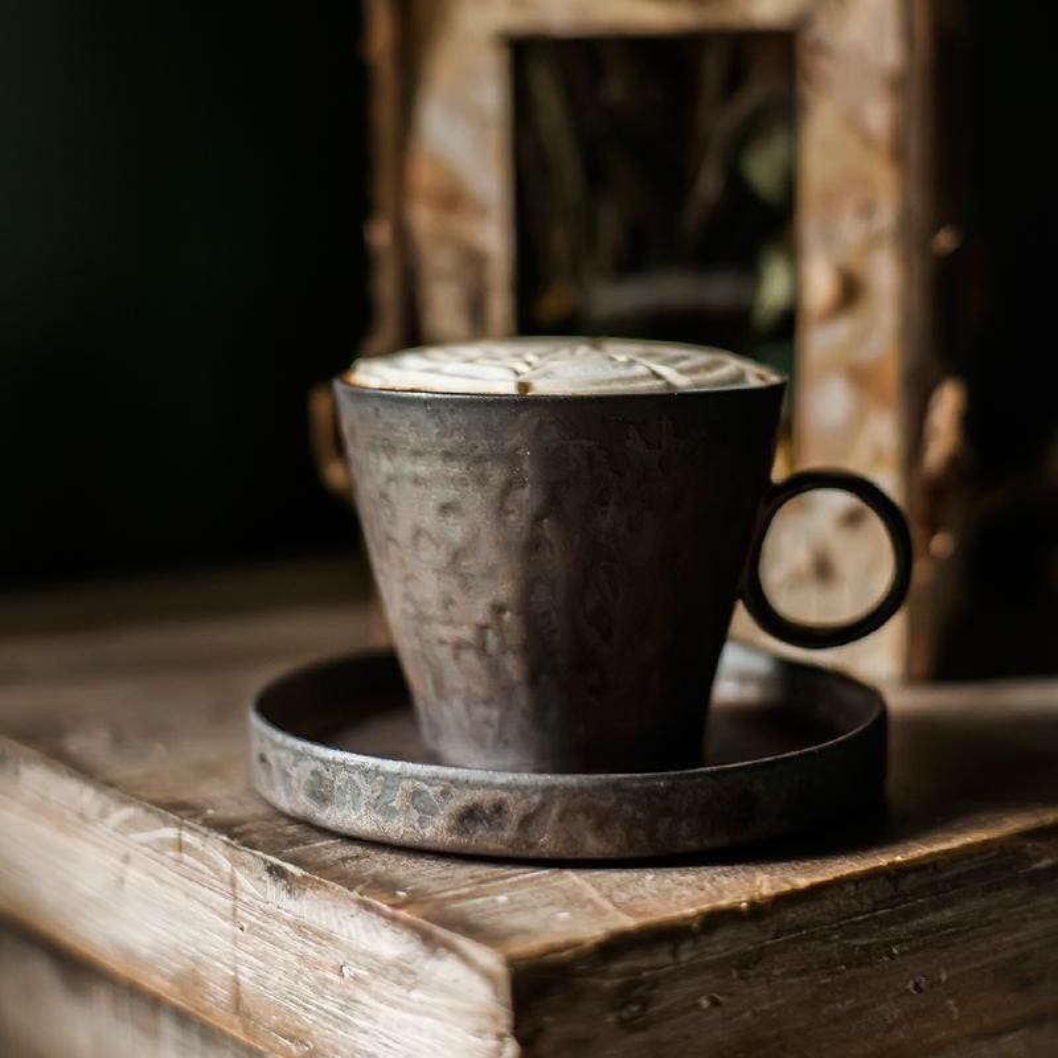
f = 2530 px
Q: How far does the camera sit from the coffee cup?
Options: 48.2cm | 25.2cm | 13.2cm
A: 48.2cm
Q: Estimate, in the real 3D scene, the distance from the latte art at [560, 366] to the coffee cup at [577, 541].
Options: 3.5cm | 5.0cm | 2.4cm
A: 3.5cm
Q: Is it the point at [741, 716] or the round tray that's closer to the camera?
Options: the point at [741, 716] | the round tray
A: the round tray
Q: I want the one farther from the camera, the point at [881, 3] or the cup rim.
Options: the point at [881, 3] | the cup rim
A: the point at [881, 3]
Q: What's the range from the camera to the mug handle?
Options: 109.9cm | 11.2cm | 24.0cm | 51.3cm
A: 51.3cm
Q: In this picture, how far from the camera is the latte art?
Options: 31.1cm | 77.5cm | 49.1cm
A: 49.1cm
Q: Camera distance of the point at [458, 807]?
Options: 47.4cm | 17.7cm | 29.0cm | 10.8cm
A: 47.4cm
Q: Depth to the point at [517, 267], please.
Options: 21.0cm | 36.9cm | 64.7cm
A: 64.7cm
